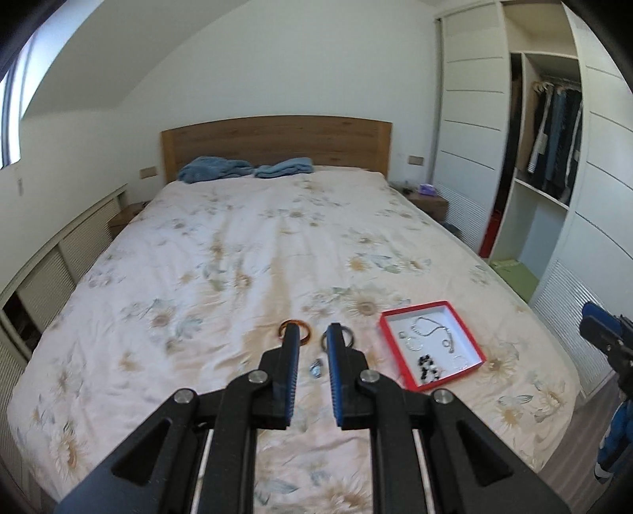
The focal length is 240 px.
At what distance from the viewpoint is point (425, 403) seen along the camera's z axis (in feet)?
0.229

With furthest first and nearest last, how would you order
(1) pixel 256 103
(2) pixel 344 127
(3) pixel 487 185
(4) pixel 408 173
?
(4) pixel 408 173
(2) pixel 344 127
(1) pixel 256 103
(3) pixel 487 185

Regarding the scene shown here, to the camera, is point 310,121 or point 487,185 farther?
point 310,121

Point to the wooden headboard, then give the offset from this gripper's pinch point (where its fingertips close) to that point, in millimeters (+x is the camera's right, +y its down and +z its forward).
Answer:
(277,138), offset (-270, -994, 1511)

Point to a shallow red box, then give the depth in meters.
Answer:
[431, 344], 0.503 meters

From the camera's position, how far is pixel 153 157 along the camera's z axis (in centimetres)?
153.7

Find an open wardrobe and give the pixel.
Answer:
[554,138]

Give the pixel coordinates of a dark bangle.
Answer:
[348, 336]

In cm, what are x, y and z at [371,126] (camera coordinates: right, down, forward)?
(47.0, -112.7, 169.2)

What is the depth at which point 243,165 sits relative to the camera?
1519 mm

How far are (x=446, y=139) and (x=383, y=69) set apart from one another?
0.811 m

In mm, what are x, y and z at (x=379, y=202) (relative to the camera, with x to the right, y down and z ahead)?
(381, -365, 1324)

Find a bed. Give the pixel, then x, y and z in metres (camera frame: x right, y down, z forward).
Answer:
[222,261], at (-0.299, -0.015, 0.758)

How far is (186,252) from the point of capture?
0.809 meters

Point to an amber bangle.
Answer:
(306,328)

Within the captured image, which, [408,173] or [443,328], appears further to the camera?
[408,173]

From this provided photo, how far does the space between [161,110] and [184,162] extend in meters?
0.520

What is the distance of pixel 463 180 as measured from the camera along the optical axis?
1.598 m

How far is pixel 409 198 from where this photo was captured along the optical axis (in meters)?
1.769

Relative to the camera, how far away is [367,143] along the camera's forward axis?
1.761m

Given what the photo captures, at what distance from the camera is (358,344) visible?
50.7 cm

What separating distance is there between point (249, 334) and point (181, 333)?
16.5 cm

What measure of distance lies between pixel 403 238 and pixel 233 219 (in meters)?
0.745
